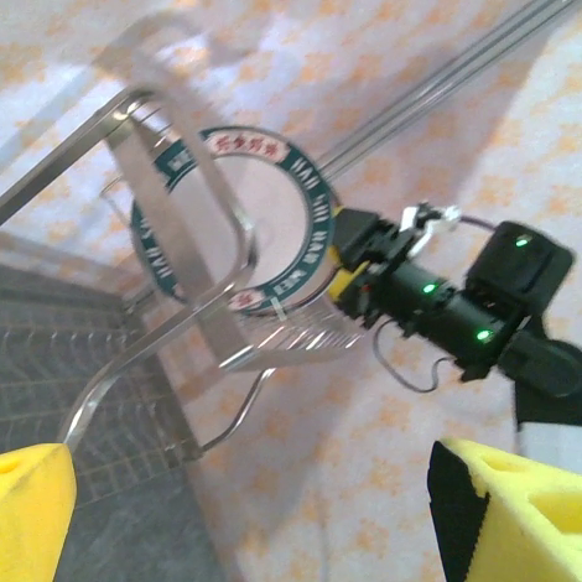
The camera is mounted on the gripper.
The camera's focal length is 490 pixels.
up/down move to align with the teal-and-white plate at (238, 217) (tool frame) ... down 3.6 cm
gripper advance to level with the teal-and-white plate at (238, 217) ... 26.6 cm
